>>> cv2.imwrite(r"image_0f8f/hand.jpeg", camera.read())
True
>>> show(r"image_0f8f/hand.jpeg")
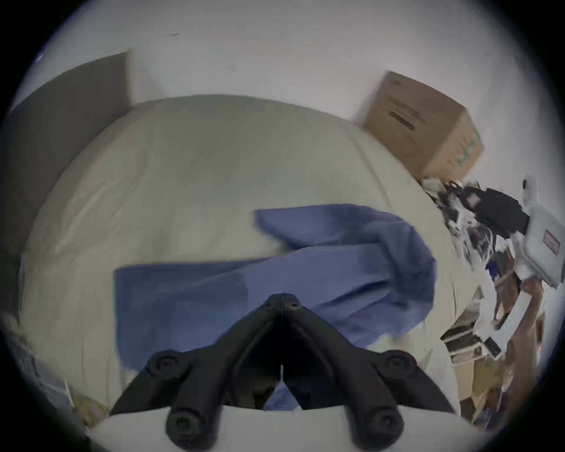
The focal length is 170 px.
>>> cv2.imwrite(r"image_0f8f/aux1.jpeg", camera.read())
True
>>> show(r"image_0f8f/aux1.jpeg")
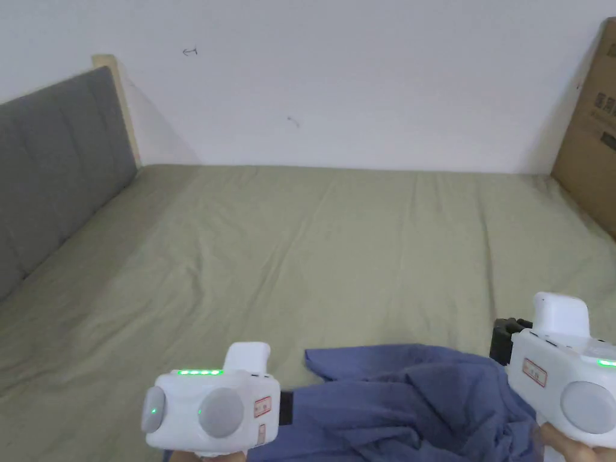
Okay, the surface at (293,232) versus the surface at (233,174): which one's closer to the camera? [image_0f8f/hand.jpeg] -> The surface at (293,232)
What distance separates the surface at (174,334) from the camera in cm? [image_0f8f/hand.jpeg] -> 13.2 cm
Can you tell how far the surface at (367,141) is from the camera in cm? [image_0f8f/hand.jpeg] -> 70.8 cm
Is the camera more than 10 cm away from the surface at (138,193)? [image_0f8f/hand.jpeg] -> Yep
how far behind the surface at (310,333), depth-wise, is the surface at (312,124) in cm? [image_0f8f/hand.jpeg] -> 54.3 cm
